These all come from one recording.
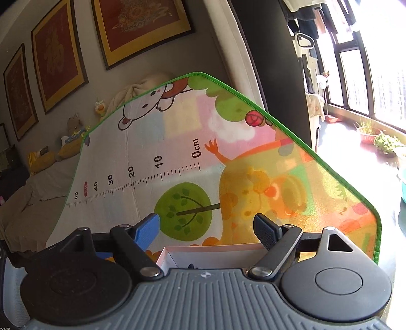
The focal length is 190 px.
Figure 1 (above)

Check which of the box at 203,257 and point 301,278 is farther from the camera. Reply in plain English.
When the box at 203,257 and point 301,278 are compared by camera distance, the farther is the box at 203,257.
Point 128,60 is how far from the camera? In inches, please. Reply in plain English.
In camera coordinates, point 128,60 has a depth of 42.7 inches.
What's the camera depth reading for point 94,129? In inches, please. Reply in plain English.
The photo places point 94,129 at a depth of 26.6 inches.
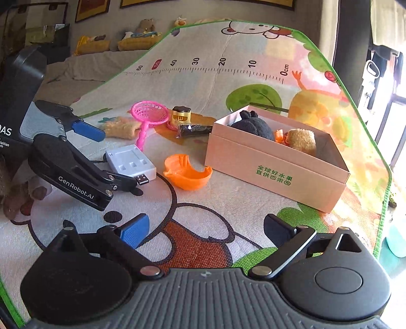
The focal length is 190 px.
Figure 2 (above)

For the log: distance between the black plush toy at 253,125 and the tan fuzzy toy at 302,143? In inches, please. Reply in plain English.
The estimated distance from the tan fuzzy toy at 302,143 to the black plush toy at 253,125 is 4.3 inches.
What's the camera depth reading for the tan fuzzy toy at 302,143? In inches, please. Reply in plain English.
The distance from the camera to the tan fuzzy toy at 302,143 is 12.1 inches.
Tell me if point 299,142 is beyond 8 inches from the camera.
yes
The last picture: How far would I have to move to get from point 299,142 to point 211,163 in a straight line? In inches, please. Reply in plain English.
In the real scene, point 299,142 and point 211,163 are separated by 6.7 inches, point to point.
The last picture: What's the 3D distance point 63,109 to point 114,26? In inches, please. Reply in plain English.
Point 63,109 and point 114,26 sit about 75.3 inches from each other.
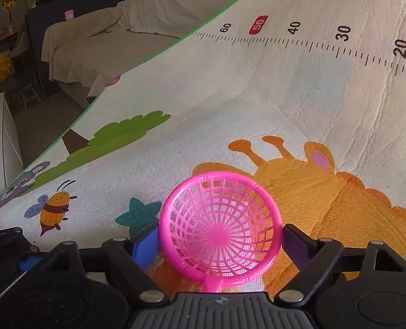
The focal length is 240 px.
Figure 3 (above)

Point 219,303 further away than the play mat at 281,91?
no
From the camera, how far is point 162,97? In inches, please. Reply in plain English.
Measured from the camera, point 162,97 is 18.8 inches away.
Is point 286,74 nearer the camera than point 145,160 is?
no
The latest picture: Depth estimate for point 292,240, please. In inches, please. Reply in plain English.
Point 292,240 appears at a camera distance of 4.4 inches.
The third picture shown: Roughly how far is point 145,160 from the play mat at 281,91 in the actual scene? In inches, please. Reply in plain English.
The estimated distance from the play mat at 281,91 to point 145,160 is 10.1 inches.
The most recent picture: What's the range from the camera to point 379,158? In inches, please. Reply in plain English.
Point 379,158 has a depth from the camera of 9.9 inches.
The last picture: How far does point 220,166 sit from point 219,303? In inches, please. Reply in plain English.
Point 219,303 and point 220,166 sit about 7.8 inches from each other.
